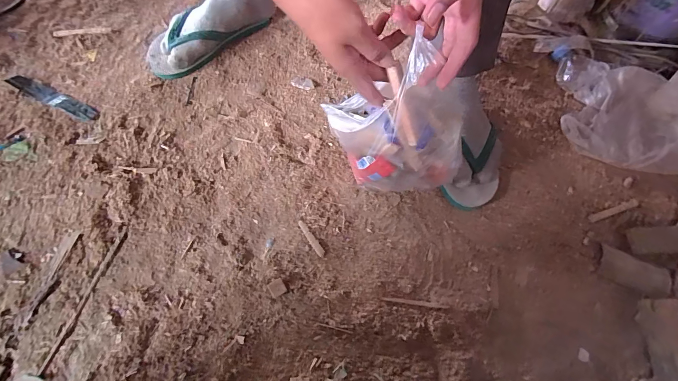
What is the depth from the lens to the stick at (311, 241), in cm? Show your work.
Opposite edges: (299, 220), (323, 257)
True span across the view ~ 7.2 cm
Span in the image = sqrt((323 - 299)**2 + (257 - 220)**2) = 44 px
Focal length ~ 320 px
Depth = focal length * true span / span in the image = 320 * 7.2 / 44 = 52.4 cm
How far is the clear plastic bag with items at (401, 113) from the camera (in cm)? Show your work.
Opposite edges: (421, 27), (365, 187)
True span across the view ~ 23.6 cm
Span in the image = sqrt((421 - 365)**2 + (187 - 27)**2) = 170 px
Depth = focal length * true span / span in the image = 320 * 23.6 / 170 = 44.4 cm
